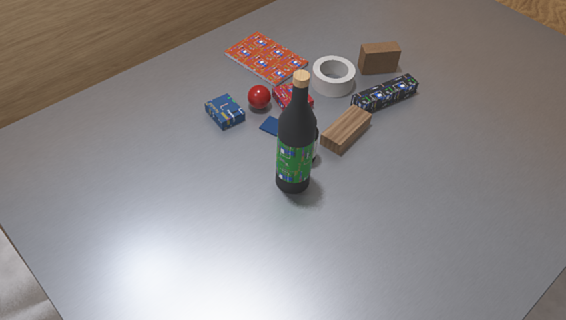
> Please compare the surface at (x=349, y=313) and the surface at (x=291, y=73) and say which is nearer to the camera.
The surface at (x=349, y=313)
> Quick check: how far is the box located at (x=386, y=93) from the book located at (x=265, y=59)? No need to be exact. Don't use digits.
Thirty-four centimetres
> How far apart are the surface at (x=267, y=90) and the surface at (x=285, y=192) in real space, point to point? No need to be exact. Don't use digits.
Twenty-eight centimetres
> depth from camera for the surface at (x=258, y=136)
No need to be exact. Don't use digits.
One hundred twenty-one centimetres
> Kindly provide the distance between the surface at (x=291, y=73) and the surface at (x=290, y=174). No need to be exact. Don't use digits.
Forty centimetres
